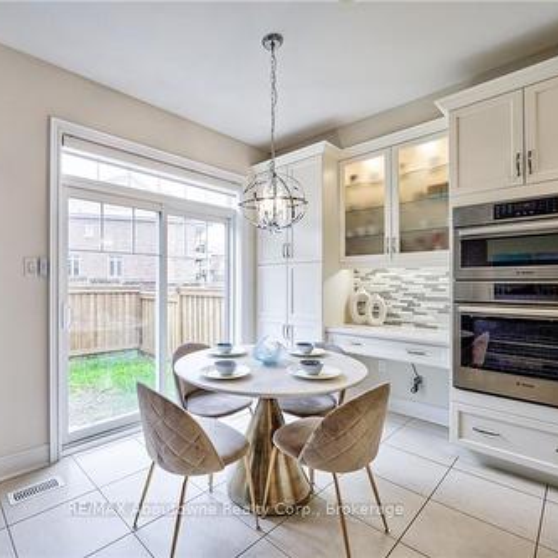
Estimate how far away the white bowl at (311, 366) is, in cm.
178.2
